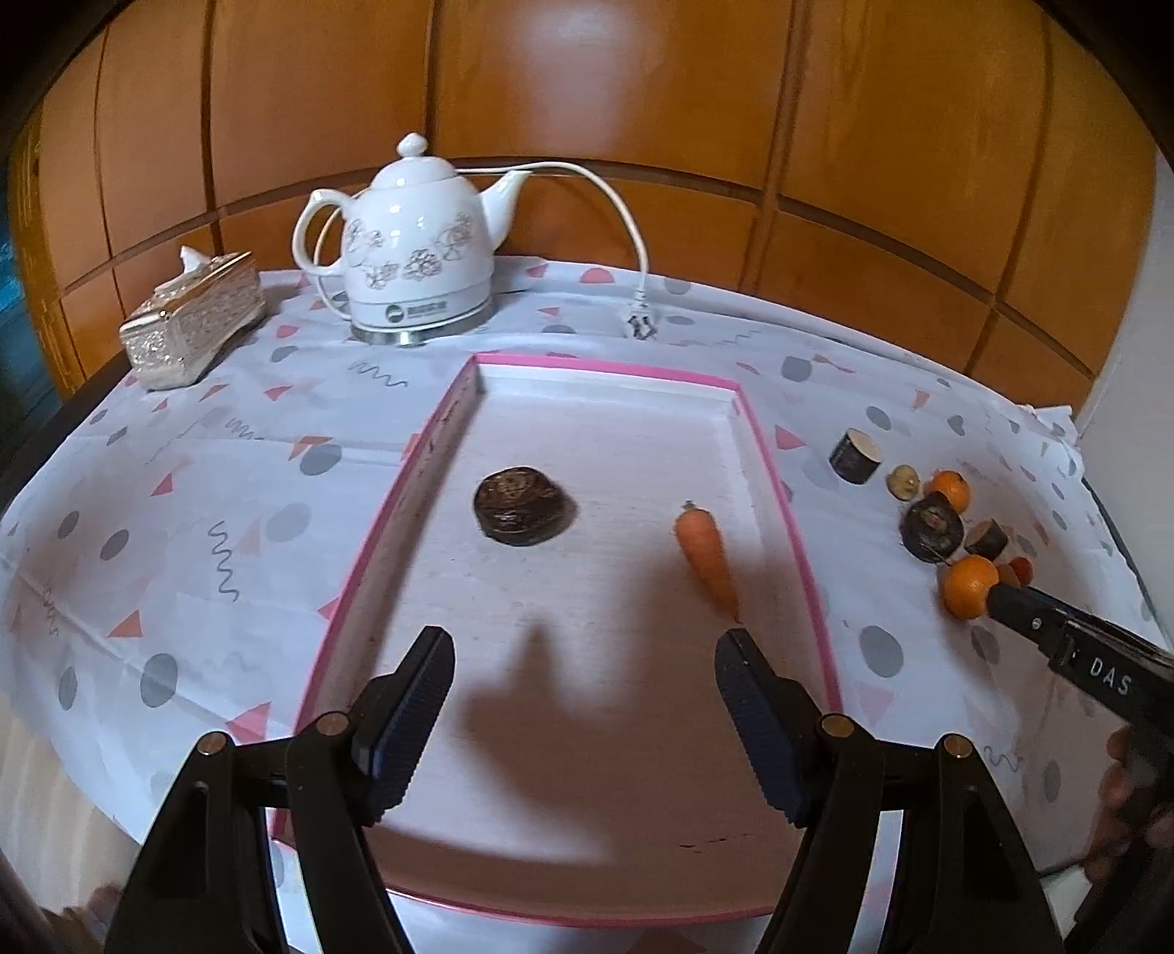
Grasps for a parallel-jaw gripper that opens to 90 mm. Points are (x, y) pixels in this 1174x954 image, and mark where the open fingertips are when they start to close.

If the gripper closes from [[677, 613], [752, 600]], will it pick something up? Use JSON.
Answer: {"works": false, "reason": "slips"}

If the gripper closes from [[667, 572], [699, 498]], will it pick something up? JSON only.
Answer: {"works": false, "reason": "slips"}

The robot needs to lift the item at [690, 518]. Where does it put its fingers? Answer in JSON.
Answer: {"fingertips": [[665, 568], [737, 552]]}

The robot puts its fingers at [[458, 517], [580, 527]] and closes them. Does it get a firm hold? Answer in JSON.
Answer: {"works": true}

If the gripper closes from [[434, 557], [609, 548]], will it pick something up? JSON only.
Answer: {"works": false, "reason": "slips"}

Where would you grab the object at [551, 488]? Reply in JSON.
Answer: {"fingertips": [[455, 522], [582, 515]]}

